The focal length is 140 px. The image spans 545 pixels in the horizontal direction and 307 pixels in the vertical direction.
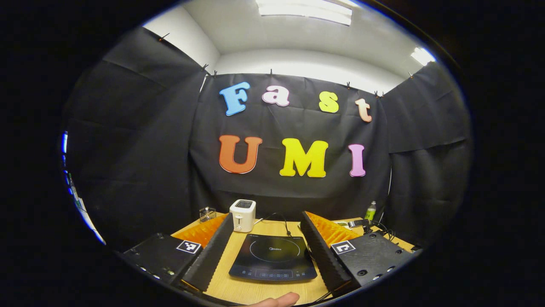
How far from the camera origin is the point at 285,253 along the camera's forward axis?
1.248 feet

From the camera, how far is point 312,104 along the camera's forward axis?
103.7 cm

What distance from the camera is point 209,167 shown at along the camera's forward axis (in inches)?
35.95

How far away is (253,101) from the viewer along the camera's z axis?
1.014 m

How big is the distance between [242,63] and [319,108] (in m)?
1.414

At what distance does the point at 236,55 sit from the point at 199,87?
4.420ft

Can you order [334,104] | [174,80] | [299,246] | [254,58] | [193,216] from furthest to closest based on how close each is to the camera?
[254,58] > [334,104] > [193,216] > [174,80] > [299,246]

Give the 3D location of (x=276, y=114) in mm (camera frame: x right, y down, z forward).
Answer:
(40, -357, 1011)

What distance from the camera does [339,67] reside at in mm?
1264

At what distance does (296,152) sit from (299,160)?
2.88 inches

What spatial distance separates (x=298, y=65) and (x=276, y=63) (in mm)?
319

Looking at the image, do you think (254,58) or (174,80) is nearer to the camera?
(174,80)

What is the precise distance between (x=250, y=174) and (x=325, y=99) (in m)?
0.953

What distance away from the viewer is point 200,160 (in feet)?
2.972

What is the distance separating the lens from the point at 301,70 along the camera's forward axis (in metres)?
1.151

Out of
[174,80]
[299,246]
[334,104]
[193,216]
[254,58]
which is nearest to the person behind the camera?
[299,246]

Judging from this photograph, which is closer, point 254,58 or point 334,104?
point 334,104

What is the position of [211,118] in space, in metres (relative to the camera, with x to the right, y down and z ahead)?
(-0.467, -0.328, 0.962)

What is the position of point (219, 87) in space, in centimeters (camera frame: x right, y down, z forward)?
(-45.9, -68.1, 100.4)

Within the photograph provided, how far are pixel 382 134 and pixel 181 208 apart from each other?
1810mm

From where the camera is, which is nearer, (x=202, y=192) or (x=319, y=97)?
(x=202, y=192)

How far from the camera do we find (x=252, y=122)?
99.3 cm

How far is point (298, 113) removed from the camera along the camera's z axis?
102.2 cm
